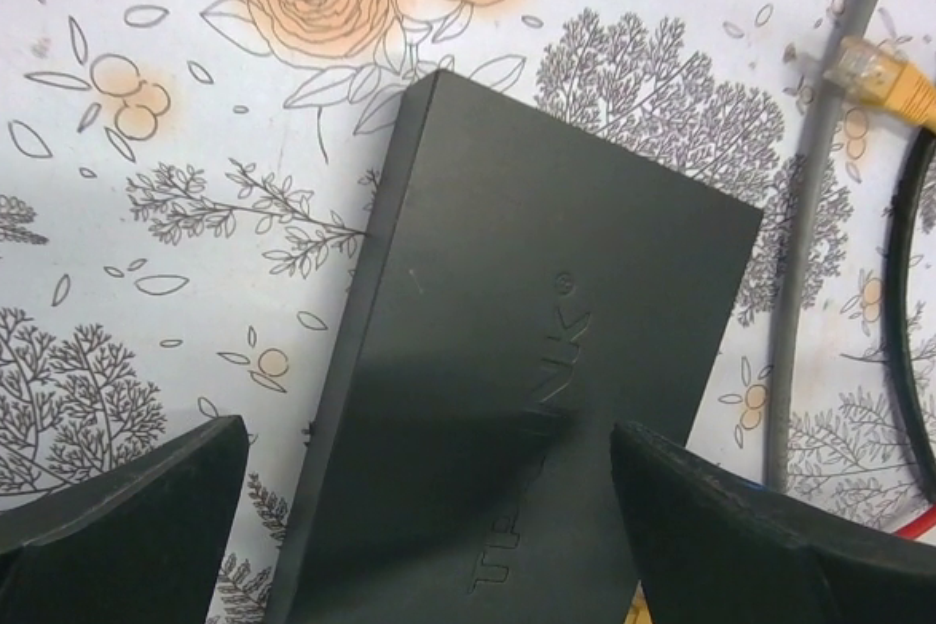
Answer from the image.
**From the black switch box near (546, 283), is the gripper toward the left or right edge of the image? Return JSON.**
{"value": "left"}

**Does the yellow plug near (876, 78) appear to the left of the jaws? Return JSON.**
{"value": false}

**Which direction in the image, down or up, should the black switch box near (546, 283) be moved toward the yellow plug? Return JSON.**
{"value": "up"}

**Does a forward translation of 200mm carry the gripper's fingertips past the point level with the yellow plug? Return JSON.**
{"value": true}

**Moving the gripper 69mm ahead, are its fingertips carried past the black switch box near (546, 283)? Return JSON.**
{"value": true}

